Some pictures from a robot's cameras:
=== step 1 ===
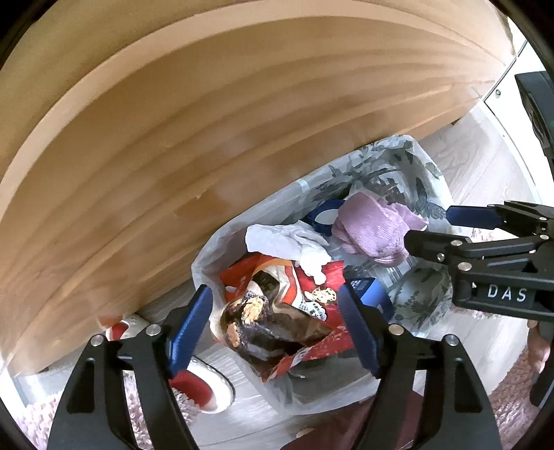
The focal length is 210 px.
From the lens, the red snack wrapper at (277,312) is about 131 millimeters away.
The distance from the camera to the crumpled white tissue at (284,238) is 183 millimeters.
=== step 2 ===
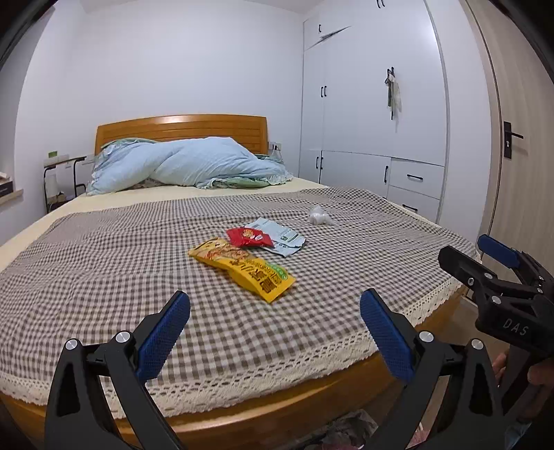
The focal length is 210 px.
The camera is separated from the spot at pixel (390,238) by 538 millimeters.
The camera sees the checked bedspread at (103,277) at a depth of 274 millimeters.
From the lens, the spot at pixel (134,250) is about 400 millimeters away.
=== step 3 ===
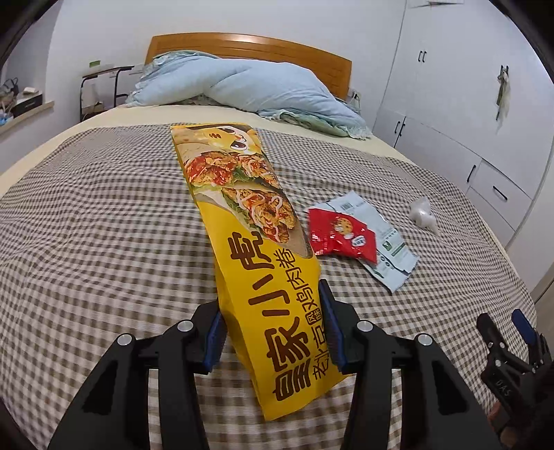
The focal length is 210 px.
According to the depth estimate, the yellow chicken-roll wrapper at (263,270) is 98 millimeters from the camera.
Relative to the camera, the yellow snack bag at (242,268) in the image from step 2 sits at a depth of 314 millimeters.
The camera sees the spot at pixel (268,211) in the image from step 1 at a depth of 177 millimeters.
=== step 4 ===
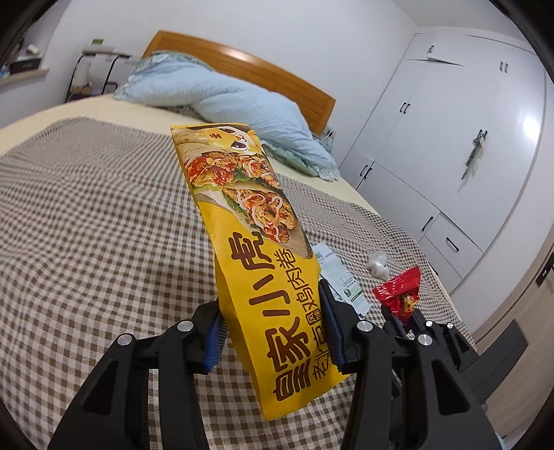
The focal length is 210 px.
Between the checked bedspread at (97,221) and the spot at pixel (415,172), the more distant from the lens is the spot at pixel (415,172).
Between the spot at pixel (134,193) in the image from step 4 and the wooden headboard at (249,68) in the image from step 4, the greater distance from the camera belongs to the wooden headboard at (249,68) in the image from step 4.
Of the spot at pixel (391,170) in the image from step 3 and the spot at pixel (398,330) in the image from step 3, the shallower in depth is the spot at pixel (398,330) in the image from step 3.
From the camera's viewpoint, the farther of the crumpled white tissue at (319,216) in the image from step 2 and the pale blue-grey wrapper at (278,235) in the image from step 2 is the crumpled white tissue.
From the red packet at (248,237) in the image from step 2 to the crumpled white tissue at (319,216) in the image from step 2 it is 247 millimeters.
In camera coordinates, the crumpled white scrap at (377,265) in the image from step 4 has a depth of 474 millimeters.
